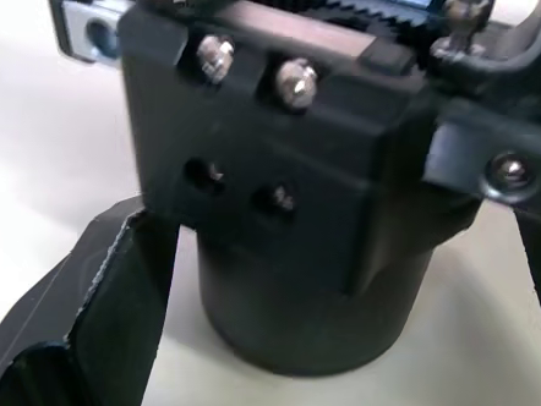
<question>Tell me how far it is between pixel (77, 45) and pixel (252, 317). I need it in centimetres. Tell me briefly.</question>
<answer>The straight-line distance between pixel (77, 45) and pixel (252, 317) is 5.3cm.</answer>
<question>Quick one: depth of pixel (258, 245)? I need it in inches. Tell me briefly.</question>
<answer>The distance between the lens and pixel (258, 245) is 2.5in.</answer>
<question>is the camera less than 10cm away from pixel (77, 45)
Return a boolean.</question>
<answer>true</answer>
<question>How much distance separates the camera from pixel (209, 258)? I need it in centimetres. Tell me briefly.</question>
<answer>From the lens, pixel (209, 258) is about 8.7cm away.</answer>
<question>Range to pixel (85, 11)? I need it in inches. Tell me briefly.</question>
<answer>Pixel (85, 11) appears at a camera distance of 2.8in.</answer>
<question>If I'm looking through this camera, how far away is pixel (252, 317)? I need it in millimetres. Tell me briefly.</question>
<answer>Pixel (252, 317) sits 87mm from the camera.</answer>
